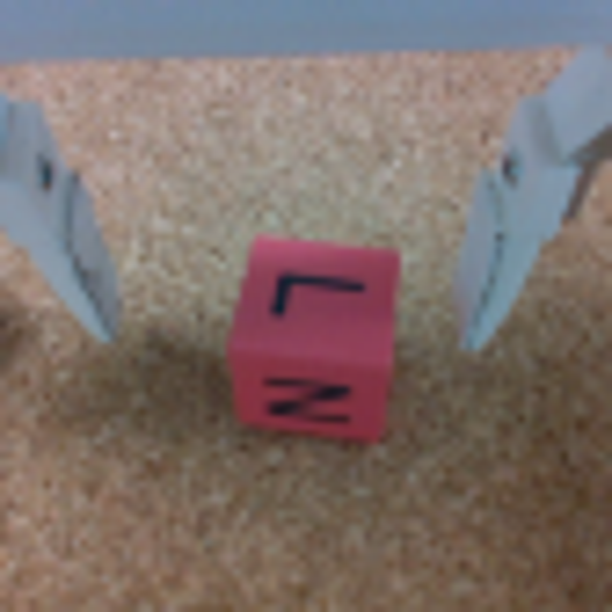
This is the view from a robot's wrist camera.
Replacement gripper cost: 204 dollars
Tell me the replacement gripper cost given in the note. 204 dollars
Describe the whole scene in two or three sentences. A pinkish-red block marked with black letters sits on a speckled tan, cork-like surface. Two pale gripper fingers reach in from the left and right, with the block between and slightly below them. A plain bluish-grey band runs along the top edge, and the picture is somewhat blurry.
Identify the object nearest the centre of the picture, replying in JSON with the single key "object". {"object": "lettered block"}
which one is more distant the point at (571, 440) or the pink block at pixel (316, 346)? The point at (571, 440)
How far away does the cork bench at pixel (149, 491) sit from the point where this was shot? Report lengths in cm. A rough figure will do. 18 centimetres
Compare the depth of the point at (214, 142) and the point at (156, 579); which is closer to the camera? The point at (156, 579)
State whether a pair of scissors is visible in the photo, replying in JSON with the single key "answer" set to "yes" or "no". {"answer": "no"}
